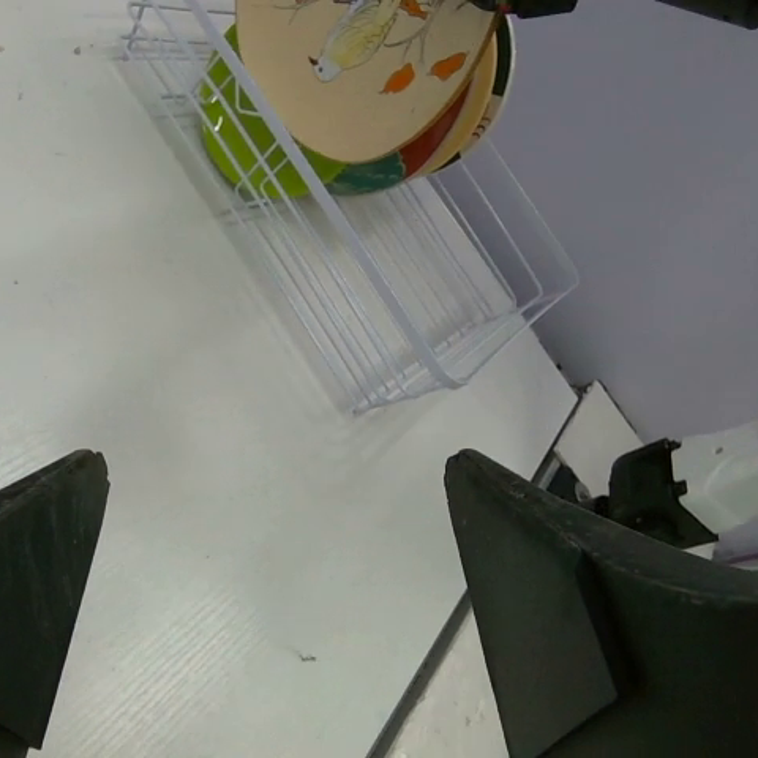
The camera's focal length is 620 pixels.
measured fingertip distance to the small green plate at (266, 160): 15.7 inches
